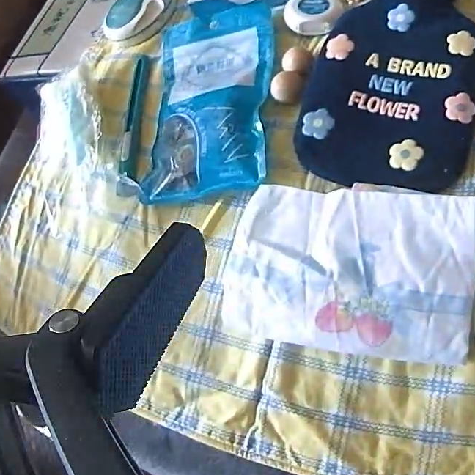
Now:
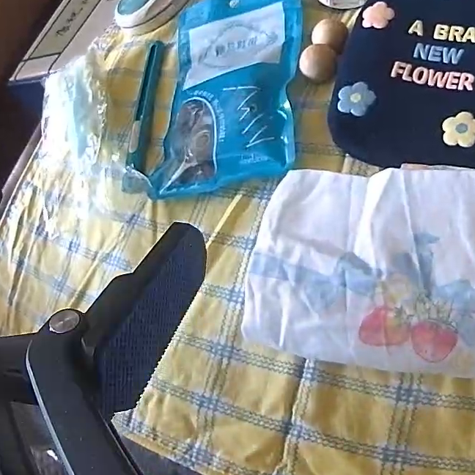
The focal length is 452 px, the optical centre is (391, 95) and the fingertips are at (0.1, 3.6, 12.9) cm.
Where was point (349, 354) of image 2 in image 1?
[308, 338]
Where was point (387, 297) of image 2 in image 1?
[337, 293]
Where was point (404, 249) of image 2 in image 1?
[352, 255]
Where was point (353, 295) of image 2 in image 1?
[311, 291]
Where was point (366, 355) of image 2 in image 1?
[321, 339]
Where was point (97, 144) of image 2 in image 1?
[94, 154]
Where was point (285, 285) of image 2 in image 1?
[257, 281]
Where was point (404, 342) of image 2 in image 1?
[351, 330]
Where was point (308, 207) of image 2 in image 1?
[275, 217]
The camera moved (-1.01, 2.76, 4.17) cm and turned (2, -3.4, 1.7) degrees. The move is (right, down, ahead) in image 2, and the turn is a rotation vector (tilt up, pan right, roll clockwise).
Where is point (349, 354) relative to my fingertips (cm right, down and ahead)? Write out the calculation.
Match in image 1: (308, 338)
Lens distortion: too large to triangulate
Estimated depth ≈ 16.6 cm
Right of the camera ≈ -1.8 cm
Down from the camera ≈ 10.8 cm
From the fingertips = (right, down, depth) − fingertips = (-1.8, 10.8, 16.6) − (0.1, 3.6, 12.9) = (-1.9, 7.2, 3.7) cm
Between the fingers? no
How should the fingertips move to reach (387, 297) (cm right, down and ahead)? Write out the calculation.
Match in image 1: (337, 293)
Lens distortion: too large to triangulate
Estimated depth ≈ 17.3 cm
Right of the camera ≈ -0.2 cm
Down from the camera ≈ 8.3 cm
From the fingertips = (right, down, depth) − fingertips = (-0.2, 8.3, 17.3) − (0.1, 3.6, 12.9) = (-0.3, 4.7, 4.4) cm
Between the fingers? no
